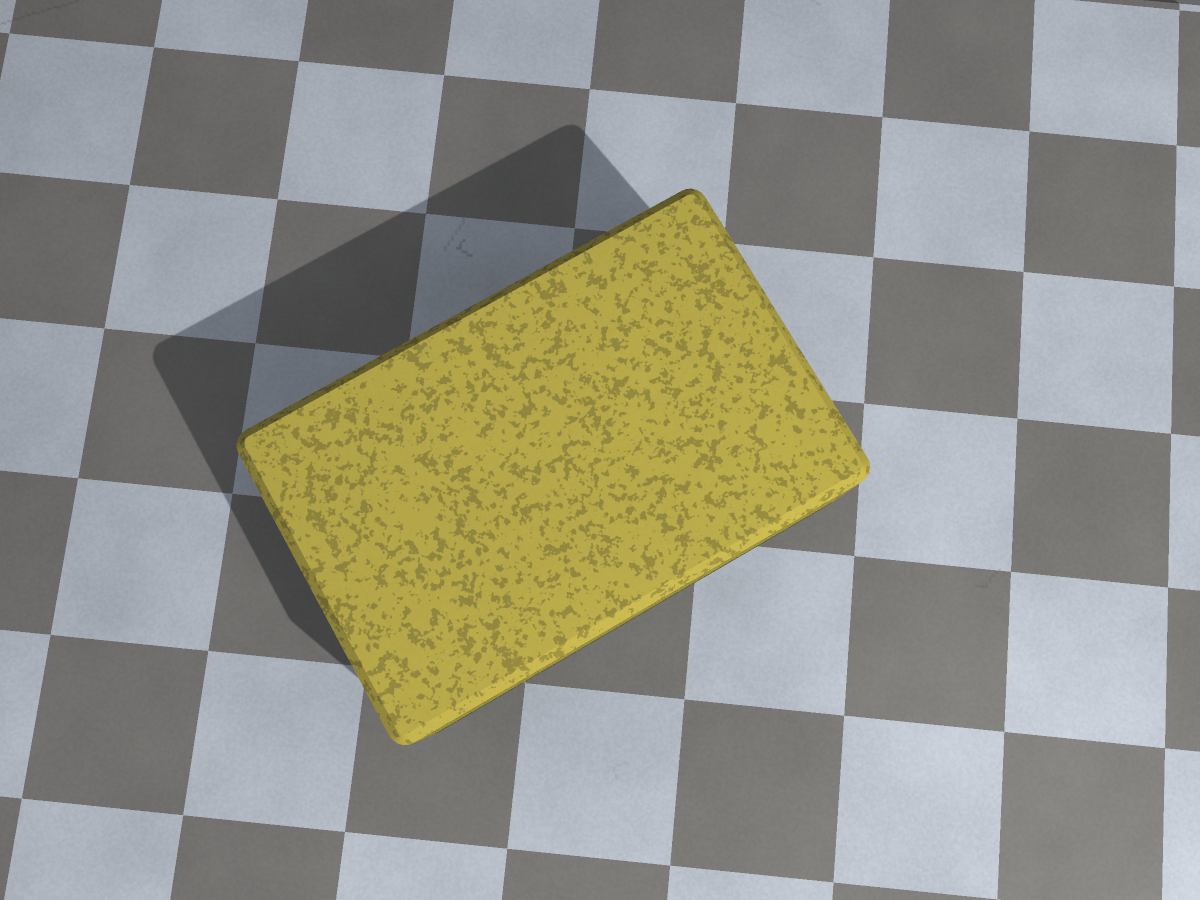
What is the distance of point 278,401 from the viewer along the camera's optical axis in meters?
0.28

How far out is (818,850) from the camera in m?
0.26

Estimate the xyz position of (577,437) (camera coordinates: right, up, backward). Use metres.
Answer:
(-0.004, 0.002, -0.235)

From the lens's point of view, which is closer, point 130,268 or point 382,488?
point 382,488

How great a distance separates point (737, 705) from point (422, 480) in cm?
8.5

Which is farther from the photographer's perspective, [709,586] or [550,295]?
[709,586]

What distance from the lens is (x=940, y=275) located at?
28.1cm

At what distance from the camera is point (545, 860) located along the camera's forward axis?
0.26 metres

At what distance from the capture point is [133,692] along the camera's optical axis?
264mm

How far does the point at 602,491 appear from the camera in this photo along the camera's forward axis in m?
0.23

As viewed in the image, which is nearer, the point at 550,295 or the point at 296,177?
the point at 550,295

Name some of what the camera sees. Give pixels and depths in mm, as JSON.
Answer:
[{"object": "sponge", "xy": [550, 464], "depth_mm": 234}]

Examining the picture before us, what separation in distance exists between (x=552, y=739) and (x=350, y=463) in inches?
2.96

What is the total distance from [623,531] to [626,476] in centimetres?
1.0

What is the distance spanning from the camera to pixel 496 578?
0.756 ft

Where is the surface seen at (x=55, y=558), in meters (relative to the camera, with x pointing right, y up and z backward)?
(-0.118, -0.024, -0.268)

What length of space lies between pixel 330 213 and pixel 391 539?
9.0 centimetres

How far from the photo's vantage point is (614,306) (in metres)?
0.24
